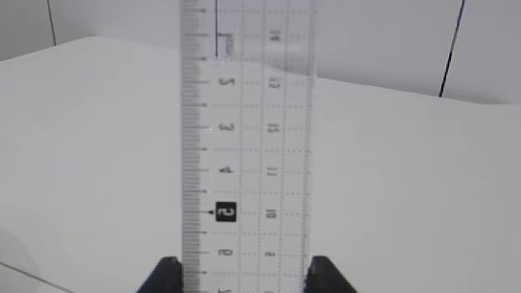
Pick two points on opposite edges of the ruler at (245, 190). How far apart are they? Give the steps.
Physical size: about 3.0 cm
Opposite edges: (182, 190), (308, 190)
Size in the image = 308 - 182 = 126 px
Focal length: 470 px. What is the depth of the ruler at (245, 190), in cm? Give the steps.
Distance = focal length * physical size / size in the image = 470 * 3.0 / 126 = 11.2 cm
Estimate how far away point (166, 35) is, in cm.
89.1
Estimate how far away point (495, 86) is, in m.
0.693
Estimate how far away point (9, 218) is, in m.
0.411
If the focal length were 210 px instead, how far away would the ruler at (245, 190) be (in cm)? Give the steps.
Distance = focal length * physical size / size in the image = 210 * 3.0 / 126 = 5.0 cm
